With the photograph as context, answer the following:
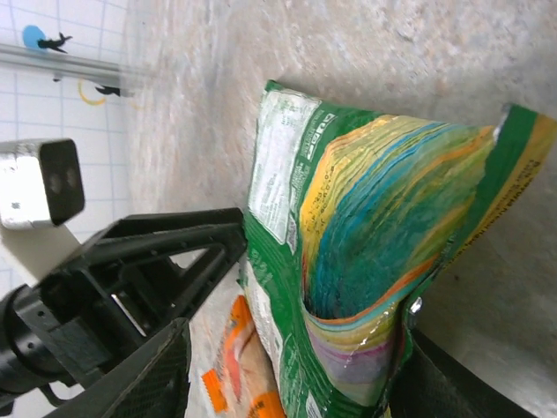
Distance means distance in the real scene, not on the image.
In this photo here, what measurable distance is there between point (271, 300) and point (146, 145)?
0.445m

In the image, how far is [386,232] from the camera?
0.256 feet

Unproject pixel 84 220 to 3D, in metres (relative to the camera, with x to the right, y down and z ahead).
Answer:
(-0.416, 0.026, 0.737)

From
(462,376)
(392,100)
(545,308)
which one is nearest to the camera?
(462,376)

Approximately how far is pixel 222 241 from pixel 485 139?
14.1cm

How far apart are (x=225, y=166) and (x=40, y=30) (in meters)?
0.730

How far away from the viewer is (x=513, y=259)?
0.090m

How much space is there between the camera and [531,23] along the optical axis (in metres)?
0.085

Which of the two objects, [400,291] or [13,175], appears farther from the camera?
[13,175]

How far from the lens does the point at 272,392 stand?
0.560ft

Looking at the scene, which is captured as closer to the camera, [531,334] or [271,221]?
[531,334]

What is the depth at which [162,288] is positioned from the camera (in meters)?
0.208

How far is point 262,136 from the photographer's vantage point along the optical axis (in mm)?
159

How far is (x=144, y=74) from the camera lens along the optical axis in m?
0.528

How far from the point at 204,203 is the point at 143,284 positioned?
0.131 meters

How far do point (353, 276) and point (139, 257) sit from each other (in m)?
0.126

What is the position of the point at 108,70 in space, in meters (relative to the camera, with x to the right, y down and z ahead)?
(-0.414, -0.336, 0.837)

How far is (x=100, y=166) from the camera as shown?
2.585 ft

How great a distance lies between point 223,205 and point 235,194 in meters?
0.025

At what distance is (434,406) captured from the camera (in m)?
0.066

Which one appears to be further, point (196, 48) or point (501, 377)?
point (196, 48)

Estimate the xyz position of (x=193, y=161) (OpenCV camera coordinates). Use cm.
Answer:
(-8.0, -4.4, 32.5)

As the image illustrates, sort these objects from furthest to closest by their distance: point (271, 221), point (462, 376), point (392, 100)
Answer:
point (271, 221), point (392, 100), point (462, 376)
